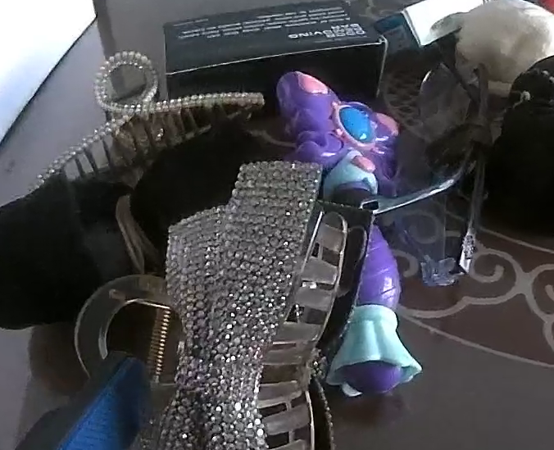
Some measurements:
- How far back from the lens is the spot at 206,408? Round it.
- about 4 in
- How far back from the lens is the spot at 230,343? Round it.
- about 4 in
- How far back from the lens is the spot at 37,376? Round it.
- about 6 in
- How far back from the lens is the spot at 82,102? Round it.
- about 11 in
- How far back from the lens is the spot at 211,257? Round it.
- about 5 in
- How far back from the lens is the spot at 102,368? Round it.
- about 4 in
